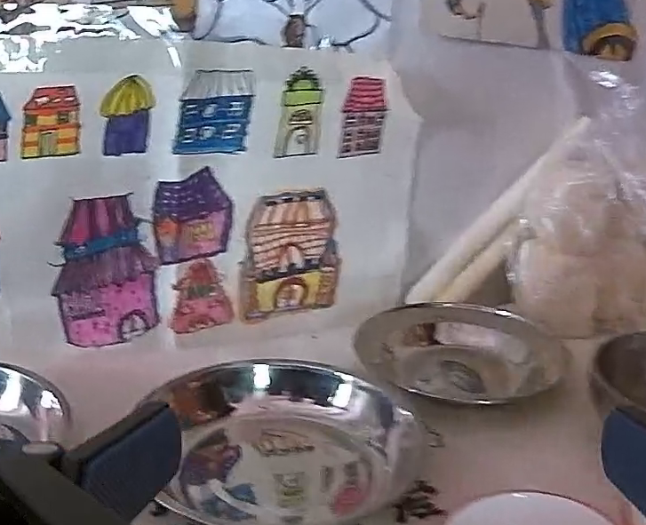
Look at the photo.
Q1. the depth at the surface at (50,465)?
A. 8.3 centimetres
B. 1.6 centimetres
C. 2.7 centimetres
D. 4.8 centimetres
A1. A

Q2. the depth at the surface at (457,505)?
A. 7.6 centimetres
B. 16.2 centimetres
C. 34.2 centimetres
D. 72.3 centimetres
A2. C

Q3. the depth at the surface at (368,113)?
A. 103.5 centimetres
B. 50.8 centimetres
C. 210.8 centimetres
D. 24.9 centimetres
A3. B

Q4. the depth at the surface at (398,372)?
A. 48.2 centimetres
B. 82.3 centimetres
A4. A

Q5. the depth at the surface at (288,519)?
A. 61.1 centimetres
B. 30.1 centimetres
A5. B

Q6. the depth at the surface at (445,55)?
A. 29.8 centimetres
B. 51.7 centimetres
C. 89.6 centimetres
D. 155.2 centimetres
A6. B

